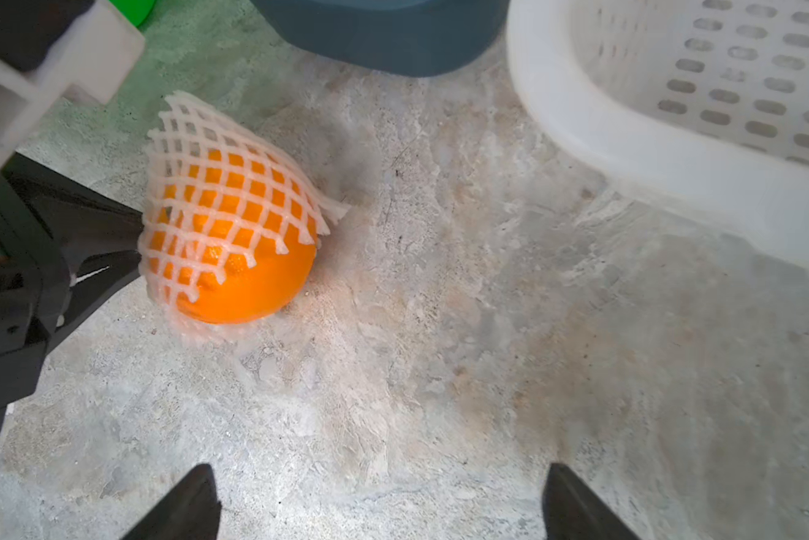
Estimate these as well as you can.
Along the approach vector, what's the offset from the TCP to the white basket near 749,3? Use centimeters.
13.8 cm.
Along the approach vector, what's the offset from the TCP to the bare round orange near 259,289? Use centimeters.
8.9 cm.
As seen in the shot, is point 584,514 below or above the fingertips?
Below.
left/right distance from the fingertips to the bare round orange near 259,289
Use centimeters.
Left: 5.1 cm.
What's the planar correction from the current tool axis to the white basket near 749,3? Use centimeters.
Right: 15.8 cm and up: 9.5 cm.
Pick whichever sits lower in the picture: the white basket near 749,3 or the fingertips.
The fingertips.
